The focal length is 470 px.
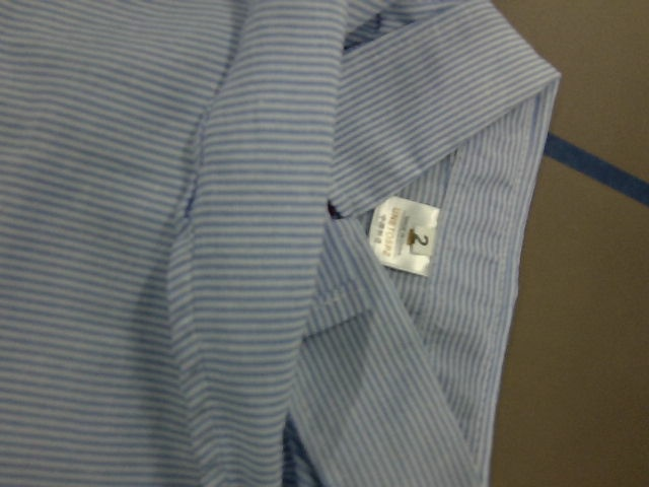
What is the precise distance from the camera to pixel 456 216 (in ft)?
0.560

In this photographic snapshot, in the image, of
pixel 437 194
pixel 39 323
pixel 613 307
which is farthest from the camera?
pixel 613 307

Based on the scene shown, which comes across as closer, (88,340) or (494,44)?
(88,340)

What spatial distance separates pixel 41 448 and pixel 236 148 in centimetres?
10.1

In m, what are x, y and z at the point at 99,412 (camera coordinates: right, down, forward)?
(-0.065, 0.049, 0.136)

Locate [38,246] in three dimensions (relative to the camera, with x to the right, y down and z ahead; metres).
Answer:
(-0.083, 0.001, 0.135)

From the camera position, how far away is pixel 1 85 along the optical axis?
13.9 cm

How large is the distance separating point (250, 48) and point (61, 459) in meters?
0.134

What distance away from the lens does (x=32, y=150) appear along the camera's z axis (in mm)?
135

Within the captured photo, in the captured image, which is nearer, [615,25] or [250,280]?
[250,280]

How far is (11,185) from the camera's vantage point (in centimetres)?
13.4

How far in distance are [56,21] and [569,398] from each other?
0.724 ft

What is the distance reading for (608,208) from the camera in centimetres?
19.7

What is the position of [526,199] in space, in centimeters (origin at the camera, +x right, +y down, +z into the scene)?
(7.7, -1.6, 18.0)

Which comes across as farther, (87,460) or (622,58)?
(622,58)

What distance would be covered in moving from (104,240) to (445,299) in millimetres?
114

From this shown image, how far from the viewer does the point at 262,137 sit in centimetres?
14.1

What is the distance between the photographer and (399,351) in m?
0.155

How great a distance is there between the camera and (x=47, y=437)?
131mm

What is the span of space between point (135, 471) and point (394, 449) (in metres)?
0.079

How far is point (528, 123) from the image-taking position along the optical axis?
0.183 meters

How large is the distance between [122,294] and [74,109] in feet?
0.186

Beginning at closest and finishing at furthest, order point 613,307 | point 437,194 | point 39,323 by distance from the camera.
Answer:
point 39,323
point 437,194
point 613,307
